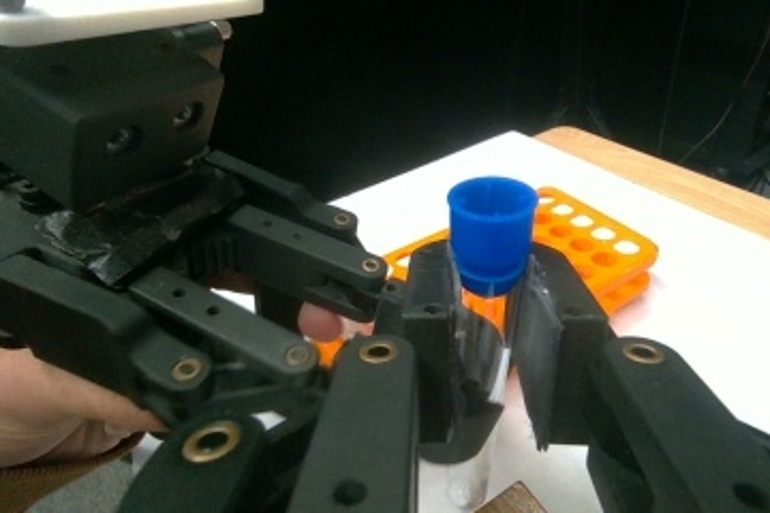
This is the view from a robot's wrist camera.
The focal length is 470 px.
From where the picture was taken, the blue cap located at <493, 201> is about 0.08 metres away.
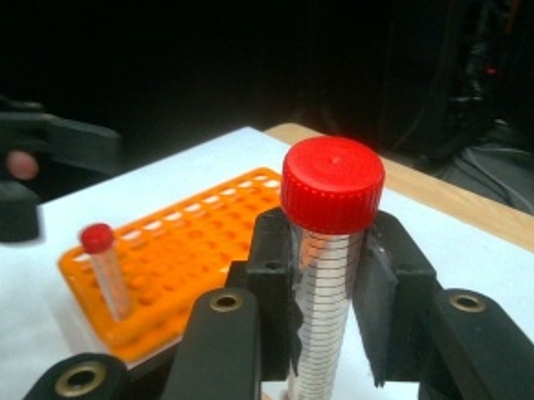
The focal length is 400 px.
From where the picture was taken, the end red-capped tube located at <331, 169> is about 0.07 metres away.
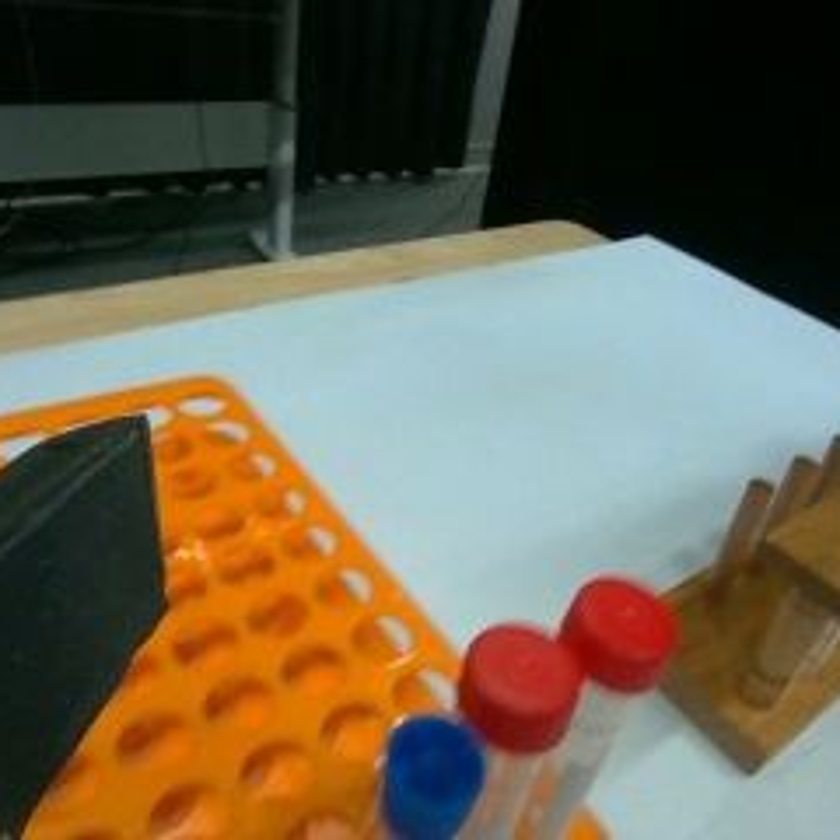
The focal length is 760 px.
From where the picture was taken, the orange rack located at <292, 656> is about 0.21 metres away.
